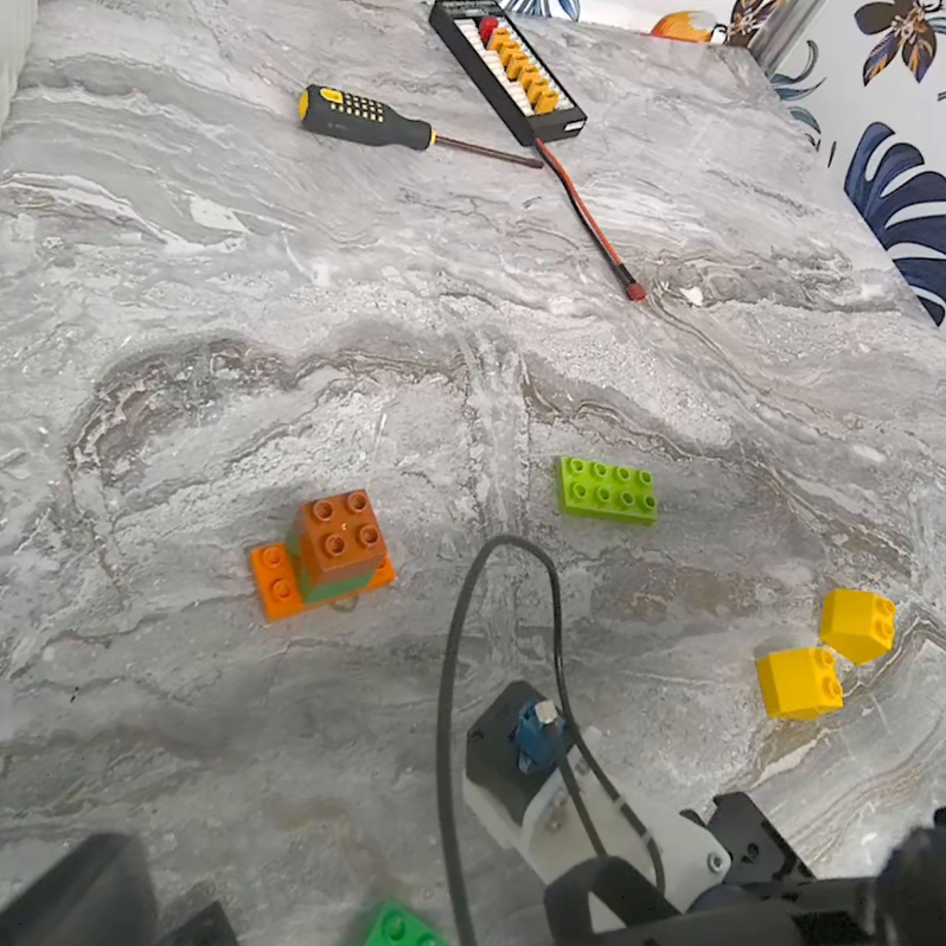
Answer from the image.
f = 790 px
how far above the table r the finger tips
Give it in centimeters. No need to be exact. 27 centimeters
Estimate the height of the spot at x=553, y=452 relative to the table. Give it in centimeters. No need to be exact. 0 centimeters
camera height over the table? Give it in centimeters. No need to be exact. 37 centimeters
